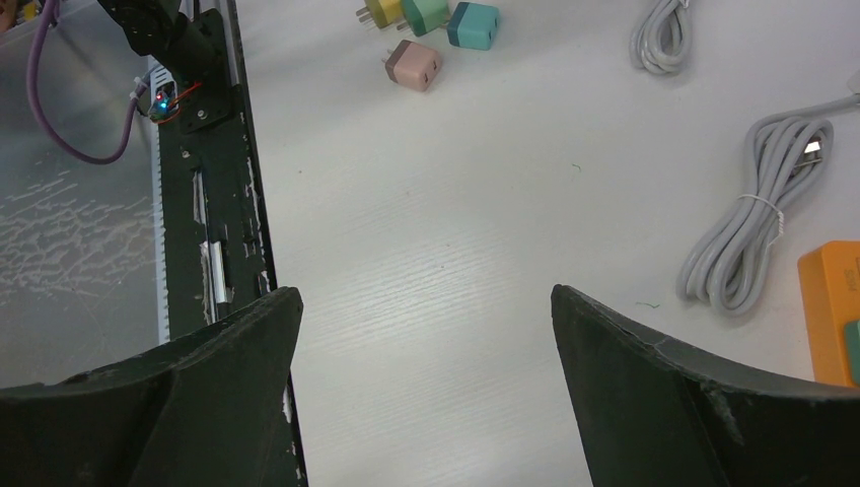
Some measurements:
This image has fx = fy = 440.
Counting only the direction the gripper points, the teal plug at (473,25) is ahead of the jaw tips by 38.0 cm.
The distance from the fingertips to the orange socket strip at (829,266) is 31.4 cm.
